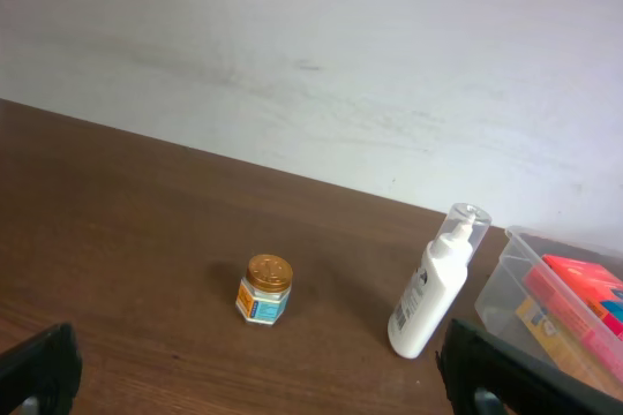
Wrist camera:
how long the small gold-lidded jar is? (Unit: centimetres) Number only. 6
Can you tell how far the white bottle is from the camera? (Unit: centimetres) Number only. 28
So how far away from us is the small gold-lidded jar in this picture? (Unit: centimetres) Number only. 30
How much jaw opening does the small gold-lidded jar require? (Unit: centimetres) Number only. 4
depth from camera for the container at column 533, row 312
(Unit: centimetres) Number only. 33
